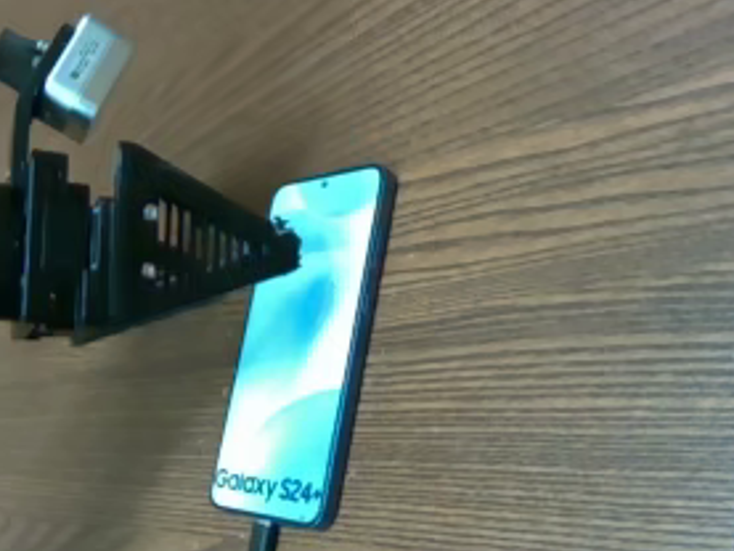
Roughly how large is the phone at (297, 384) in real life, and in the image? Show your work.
Physical size ≈ 15.5 cm
Opposite edges: (269, 517), (342, 173)
Size in pixels = √((342 - 269)² + (517 - 173)²) = 352 px
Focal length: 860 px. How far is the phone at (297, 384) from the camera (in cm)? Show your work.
Distance = focal length × physical size / size in pixels = 860 × 15.5 / 352 = 37.9 cm
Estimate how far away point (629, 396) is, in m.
0.275
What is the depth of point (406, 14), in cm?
40.4
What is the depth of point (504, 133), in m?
0.342
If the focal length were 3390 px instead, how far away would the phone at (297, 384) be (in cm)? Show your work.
Distance = focal length × physical size / size in pixels = 3390 × 15.5 / 352 = 149.3 cm
